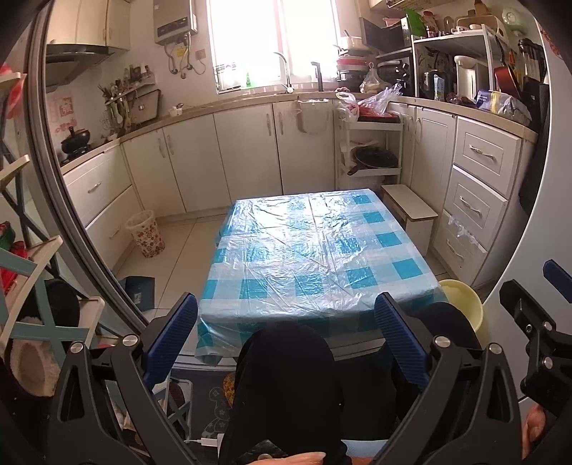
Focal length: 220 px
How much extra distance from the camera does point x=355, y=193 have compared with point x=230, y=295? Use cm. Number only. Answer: 32.0
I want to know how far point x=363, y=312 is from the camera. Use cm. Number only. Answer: 35.6
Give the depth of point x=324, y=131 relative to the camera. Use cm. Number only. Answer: 125.2
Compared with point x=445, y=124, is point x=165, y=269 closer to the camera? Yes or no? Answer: no
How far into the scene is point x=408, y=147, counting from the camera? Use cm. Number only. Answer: 104.0
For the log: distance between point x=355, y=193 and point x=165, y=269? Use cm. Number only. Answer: 109.1
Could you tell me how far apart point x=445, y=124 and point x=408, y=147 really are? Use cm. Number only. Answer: 36.1
